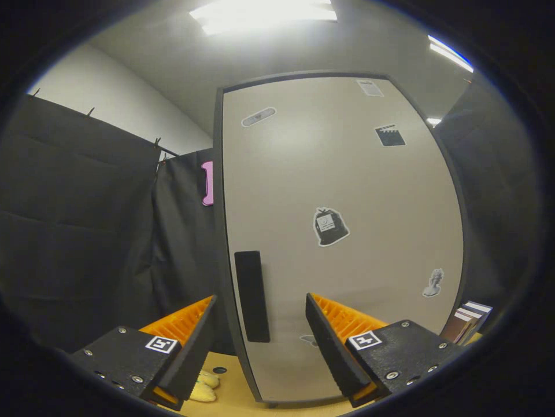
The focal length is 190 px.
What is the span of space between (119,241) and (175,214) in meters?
0.387

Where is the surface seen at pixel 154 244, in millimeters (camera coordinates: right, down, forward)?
(-700, 234, 881)

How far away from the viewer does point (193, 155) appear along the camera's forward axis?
110.1 centimetres

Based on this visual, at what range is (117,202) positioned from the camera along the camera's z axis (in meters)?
0.676

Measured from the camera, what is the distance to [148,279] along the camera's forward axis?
29.82 inches

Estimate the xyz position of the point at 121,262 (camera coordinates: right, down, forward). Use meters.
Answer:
(-0.760, 0.305, 0.628)

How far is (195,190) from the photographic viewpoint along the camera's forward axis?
1.037 meters

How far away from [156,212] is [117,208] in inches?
11.00

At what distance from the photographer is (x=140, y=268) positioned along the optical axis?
739 millimetres

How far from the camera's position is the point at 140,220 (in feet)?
2.715

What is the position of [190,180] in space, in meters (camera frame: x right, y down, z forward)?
(-0.533, -0.197, 1.050)

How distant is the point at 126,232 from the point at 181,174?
54.1 cm

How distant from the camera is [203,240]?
3.160 feet

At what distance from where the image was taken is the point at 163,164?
103.1 cm

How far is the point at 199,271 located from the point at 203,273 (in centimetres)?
3.0

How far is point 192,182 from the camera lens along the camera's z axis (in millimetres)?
1053

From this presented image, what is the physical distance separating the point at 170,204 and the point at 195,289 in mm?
579
